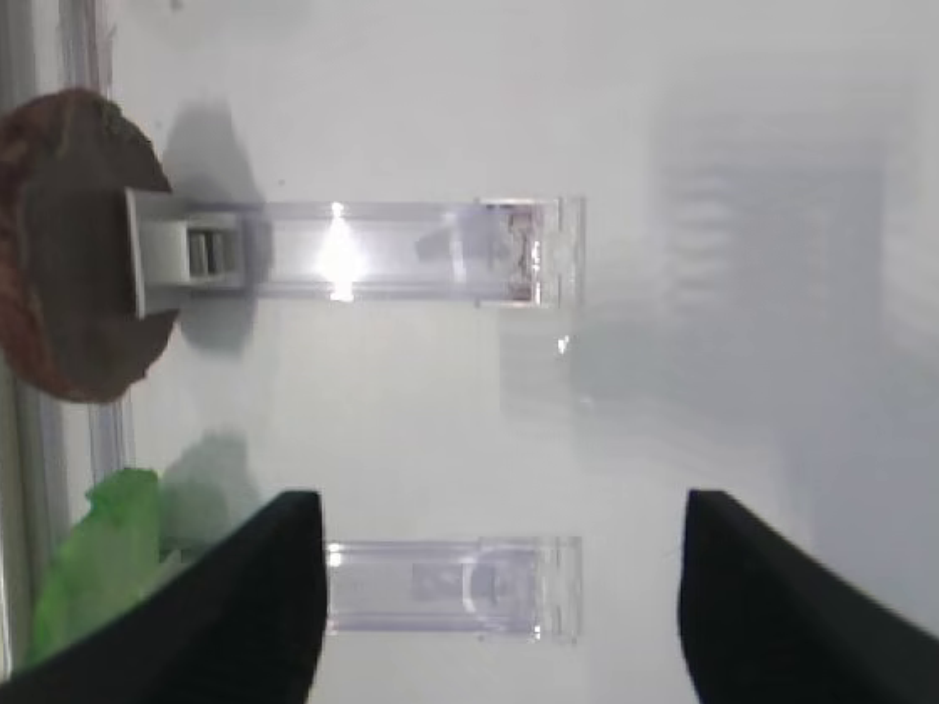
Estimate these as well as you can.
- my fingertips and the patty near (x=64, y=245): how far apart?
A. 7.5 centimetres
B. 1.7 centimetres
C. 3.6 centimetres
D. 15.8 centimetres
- D
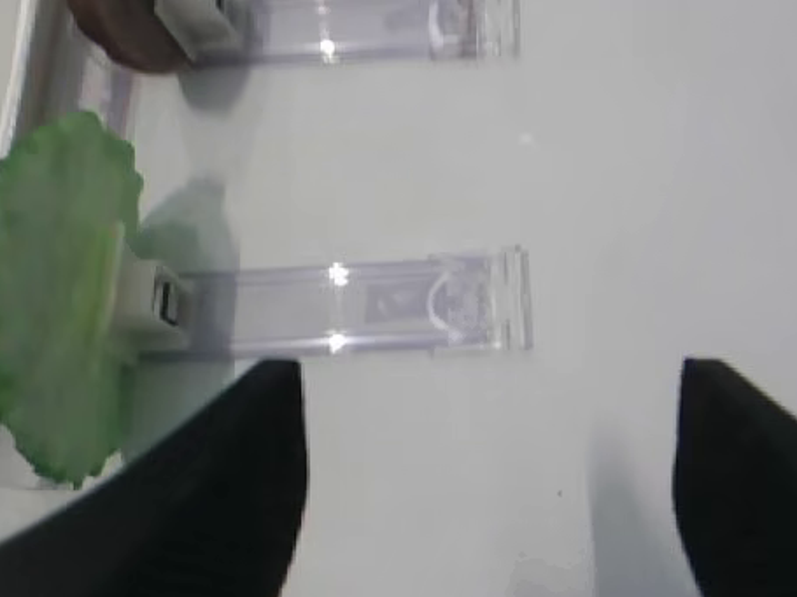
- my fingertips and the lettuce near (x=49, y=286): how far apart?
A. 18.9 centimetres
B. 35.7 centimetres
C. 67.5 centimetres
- A
